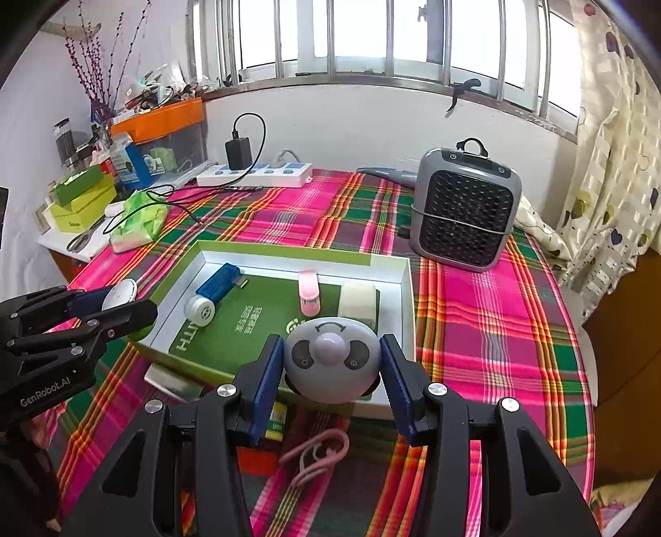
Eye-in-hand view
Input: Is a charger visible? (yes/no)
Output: Yes
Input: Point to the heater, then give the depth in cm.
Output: column 465, row 207, 22.6 cm
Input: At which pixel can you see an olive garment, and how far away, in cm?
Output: I can't find the olive garment in this picture.
